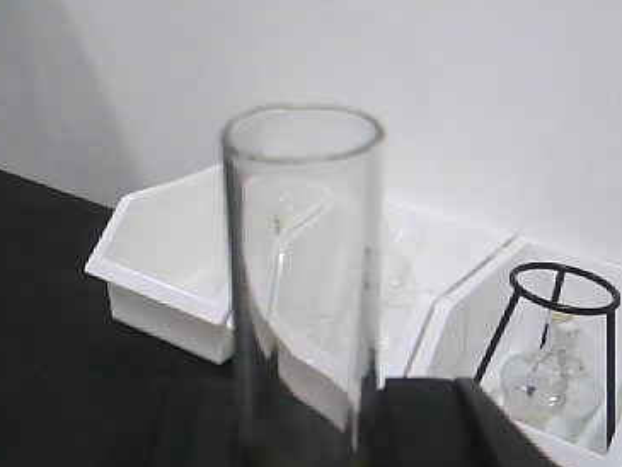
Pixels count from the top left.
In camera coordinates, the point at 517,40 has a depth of 735 mm.
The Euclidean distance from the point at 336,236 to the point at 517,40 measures 676 mm.
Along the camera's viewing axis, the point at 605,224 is 740 mm out.
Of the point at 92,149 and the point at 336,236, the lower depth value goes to the point at 336,236.
